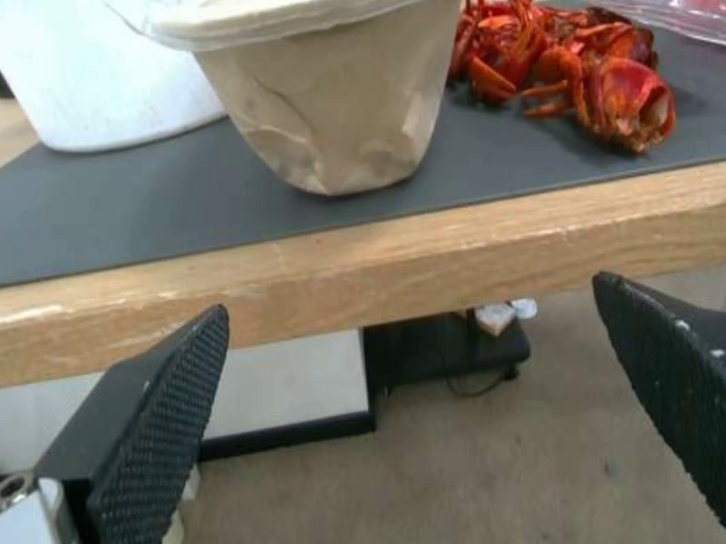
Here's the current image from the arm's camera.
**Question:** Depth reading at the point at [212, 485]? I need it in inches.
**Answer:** Roughly 41.6 inches from the viewpoint.

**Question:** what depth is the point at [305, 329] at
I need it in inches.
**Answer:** The camera is 6.6 inches from the point at [305, 329].

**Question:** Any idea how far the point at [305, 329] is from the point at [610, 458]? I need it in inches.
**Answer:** Around 39.8 inches, point to point.

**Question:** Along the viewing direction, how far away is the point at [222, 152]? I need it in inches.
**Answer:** Estimated at 10.5 inches.

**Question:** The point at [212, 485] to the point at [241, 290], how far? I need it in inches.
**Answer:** 40.2 inches

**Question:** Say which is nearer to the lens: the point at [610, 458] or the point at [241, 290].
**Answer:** Going with the point at [241, 290].

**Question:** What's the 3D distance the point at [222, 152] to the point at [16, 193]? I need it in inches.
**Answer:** I get 4.9 inches.

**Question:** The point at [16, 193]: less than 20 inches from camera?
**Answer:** yes

